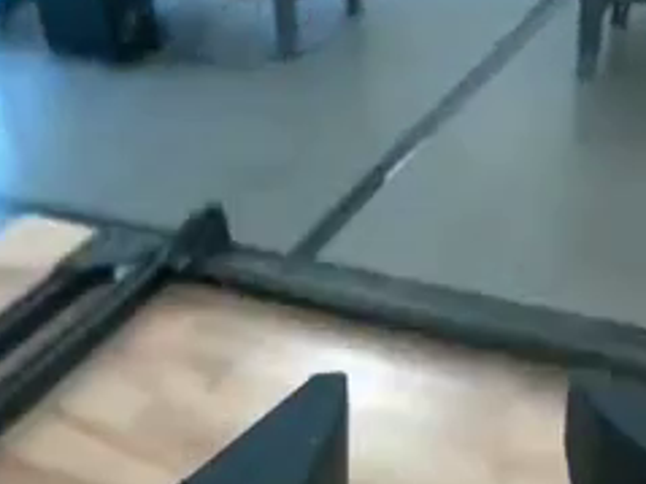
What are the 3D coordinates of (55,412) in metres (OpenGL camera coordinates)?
(-0.167, -0.108, -0.565)

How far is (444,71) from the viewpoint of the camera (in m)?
3.30

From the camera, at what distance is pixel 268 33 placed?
3.74 meters

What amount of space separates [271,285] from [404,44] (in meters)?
3.03

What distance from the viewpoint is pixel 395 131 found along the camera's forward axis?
9.595 ft

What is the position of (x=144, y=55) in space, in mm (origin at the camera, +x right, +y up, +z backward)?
(-711, 752, -3645)

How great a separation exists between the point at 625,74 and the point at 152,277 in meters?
2.81

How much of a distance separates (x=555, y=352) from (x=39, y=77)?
334.1 centimetres

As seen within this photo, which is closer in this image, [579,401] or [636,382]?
[579,401]

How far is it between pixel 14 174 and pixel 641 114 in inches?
80.51

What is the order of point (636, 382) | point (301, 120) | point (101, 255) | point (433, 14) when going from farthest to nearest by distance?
point (433, 14), point (301, 120), point (101, 255), point (636, 382)

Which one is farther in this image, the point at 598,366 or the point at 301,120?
the point at 301,120

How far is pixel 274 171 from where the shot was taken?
2.76m

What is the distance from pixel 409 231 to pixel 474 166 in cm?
39.2

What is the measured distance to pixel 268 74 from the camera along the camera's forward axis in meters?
3.40

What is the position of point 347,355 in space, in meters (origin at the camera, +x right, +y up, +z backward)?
(0.017, -0.075, -0.581)

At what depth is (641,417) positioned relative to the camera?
8.7cm

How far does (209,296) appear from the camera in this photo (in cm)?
65.5

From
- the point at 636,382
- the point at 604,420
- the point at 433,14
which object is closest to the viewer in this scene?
the point at 604,420

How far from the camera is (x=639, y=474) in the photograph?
0.08 meters

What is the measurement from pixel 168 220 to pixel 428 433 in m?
2.13

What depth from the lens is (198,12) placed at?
13.238ft

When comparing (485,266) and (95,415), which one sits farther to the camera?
(485,266)
